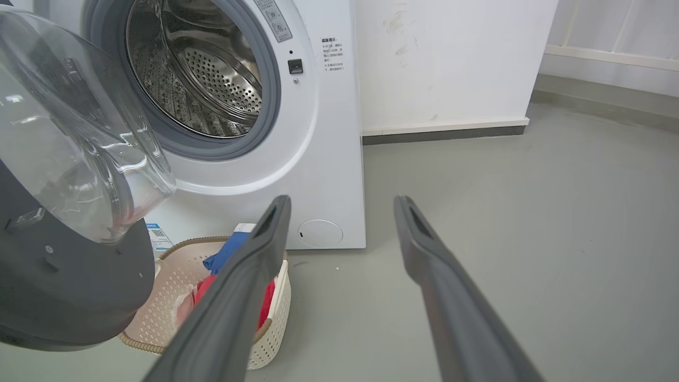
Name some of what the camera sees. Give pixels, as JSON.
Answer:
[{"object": "blue cloth", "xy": [223, 254]}, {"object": "red garment", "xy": [268, 296]}]

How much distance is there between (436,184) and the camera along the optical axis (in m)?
0.904

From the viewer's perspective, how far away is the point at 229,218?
0.640m

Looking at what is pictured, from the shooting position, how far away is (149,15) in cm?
64.9

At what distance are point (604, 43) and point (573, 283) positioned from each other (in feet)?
4.590

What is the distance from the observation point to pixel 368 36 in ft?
2.985

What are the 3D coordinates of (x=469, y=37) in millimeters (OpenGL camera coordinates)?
(457, 515, -895)

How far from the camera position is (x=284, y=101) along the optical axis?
471mm

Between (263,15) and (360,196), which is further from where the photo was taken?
(360,196)

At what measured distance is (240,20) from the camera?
394 millimetres

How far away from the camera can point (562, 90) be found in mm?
1297

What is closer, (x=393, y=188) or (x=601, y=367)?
(x=601, y=367)

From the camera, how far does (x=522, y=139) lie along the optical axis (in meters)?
1.063

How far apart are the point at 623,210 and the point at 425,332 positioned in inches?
27.74

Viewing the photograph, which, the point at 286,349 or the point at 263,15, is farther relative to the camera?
the point at 286,349

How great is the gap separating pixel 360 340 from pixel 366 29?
36.76 inches

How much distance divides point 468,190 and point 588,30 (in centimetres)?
119.0

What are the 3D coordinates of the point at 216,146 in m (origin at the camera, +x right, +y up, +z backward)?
(-0.254, 0.086, -0.550)
